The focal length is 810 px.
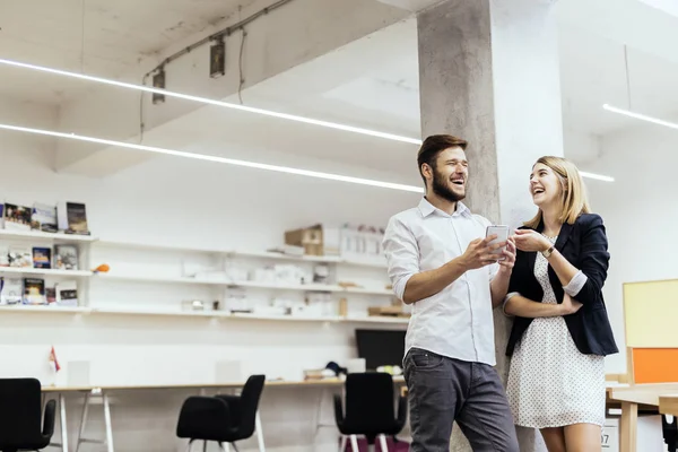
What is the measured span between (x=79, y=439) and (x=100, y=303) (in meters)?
1.19

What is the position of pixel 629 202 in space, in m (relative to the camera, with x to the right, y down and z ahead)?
(3.06, -0.24, 8.55)

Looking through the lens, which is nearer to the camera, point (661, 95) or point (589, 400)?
point (589, 400)

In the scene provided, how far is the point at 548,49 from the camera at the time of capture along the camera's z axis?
399 cm

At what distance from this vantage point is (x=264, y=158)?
8500 mm

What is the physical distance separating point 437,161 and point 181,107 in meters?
3.49

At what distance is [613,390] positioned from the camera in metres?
3.59

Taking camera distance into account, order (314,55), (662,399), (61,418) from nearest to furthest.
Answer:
(662,399) < (314,55) < (61,418)

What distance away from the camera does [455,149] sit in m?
2.93

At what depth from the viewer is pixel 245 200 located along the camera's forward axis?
8375 mm

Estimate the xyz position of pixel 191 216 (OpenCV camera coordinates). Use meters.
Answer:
(-1.45, -0.09, 7.98)

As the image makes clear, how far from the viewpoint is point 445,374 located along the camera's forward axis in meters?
2.68

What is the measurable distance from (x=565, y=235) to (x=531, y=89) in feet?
3.41

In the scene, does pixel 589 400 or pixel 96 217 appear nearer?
pixel 589 400

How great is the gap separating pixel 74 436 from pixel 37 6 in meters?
3.70

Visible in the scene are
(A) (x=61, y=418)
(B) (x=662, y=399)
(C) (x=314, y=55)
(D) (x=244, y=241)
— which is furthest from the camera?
(D) (x=244, y=241)

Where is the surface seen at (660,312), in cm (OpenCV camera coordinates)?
(180, 48, 455)

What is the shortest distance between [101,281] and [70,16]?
8.52ft

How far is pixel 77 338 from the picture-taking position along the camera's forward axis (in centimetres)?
721

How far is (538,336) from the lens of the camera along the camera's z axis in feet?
9.95

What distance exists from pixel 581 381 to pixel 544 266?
455 mm

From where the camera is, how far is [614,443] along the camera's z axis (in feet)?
12.0

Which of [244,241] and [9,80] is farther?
[244,241]
